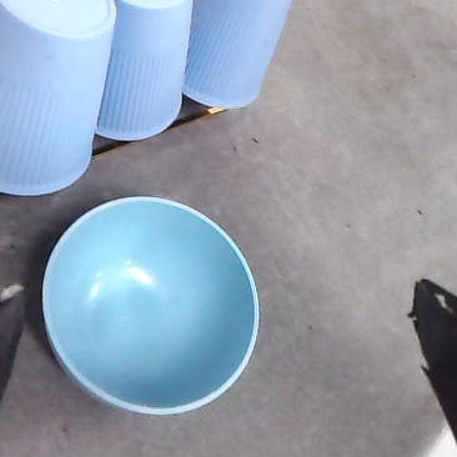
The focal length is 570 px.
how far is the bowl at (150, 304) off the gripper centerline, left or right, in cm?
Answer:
It's 4.4cm left.
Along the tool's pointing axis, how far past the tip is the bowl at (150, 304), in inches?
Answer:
About 7.6in.
